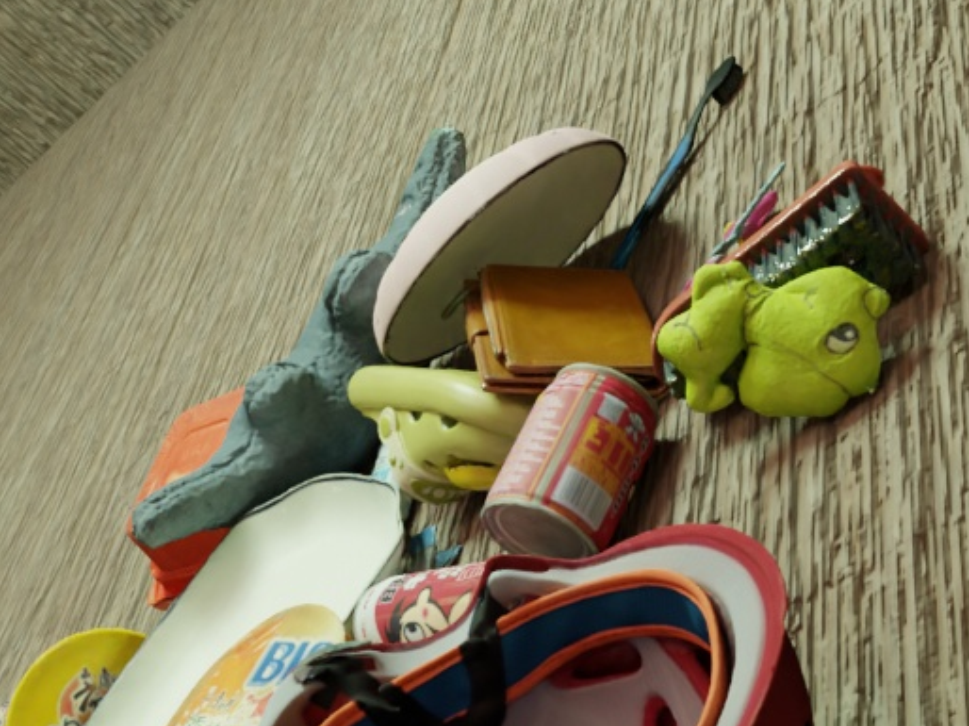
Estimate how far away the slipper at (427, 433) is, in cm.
102.5
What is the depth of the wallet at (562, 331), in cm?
98.0
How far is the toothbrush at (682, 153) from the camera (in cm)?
109.4
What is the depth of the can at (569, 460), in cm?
89.4
